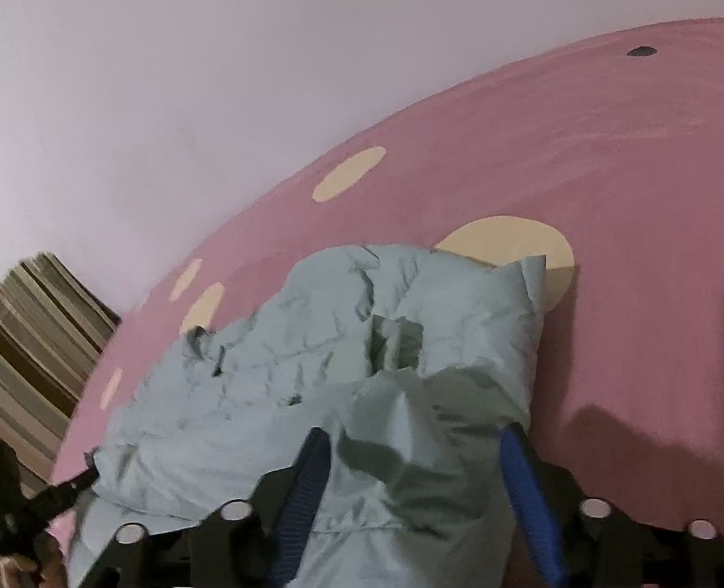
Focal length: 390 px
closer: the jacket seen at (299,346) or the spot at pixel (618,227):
the spot at pixel (618,227)
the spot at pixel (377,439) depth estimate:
12.0 cm
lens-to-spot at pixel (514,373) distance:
13.4 cm
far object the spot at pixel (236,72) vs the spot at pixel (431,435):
the spot at pixel (236,72)
